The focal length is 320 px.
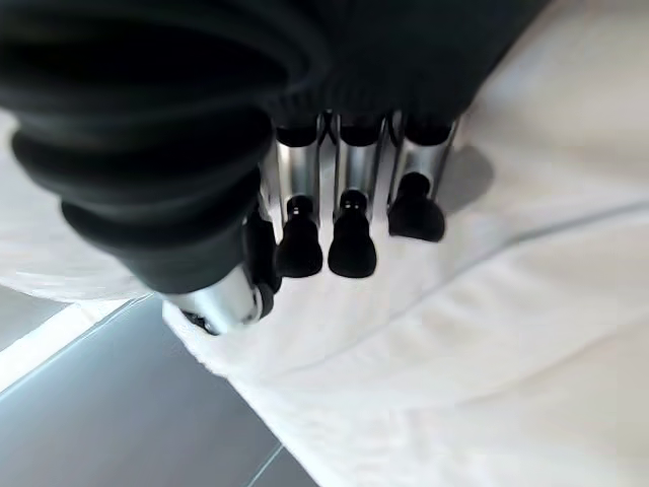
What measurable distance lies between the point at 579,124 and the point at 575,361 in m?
0.090

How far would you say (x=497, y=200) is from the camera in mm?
112

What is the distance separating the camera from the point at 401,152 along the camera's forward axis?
3.56 inches

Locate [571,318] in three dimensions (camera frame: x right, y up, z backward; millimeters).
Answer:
(95, -22, -117)

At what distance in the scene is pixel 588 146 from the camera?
89mm

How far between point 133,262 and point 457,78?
0.084 metres

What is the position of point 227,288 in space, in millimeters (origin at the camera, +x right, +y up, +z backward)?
(-25, -9, -99)

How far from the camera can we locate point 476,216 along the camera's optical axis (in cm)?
12.0

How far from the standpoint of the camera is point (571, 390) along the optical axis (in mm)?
132

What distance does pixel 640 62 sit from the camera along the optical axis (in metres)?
0.073

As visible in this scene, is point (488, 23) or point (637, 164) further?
point (637, 164)

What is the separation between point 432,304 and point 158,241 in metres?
0.125

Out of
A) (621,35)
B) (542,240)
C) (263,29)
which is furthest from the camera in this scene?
(542,240)

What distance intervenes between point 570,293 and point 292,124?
0.364 feet

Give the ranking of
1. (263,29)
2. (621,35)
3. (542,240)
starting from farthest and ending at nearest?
1. (542,240)
2. (621,35)
3. (263,29)

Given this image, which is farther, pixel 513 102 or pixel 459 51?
pixel 513 102

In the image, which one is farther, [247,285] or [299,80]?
[247,285]

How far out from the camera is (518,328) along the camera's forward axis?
0.431ft

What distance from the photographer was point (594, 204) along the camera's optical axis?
0.312ft

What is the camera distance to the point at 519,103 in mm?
93

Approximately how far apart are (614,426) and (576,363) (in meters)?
0.035

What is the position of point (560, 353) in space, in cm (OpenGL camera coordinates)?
(9.9, -3.7, -12.6)

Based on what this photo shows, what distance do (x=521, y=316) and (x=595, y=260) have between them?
0.035 meters
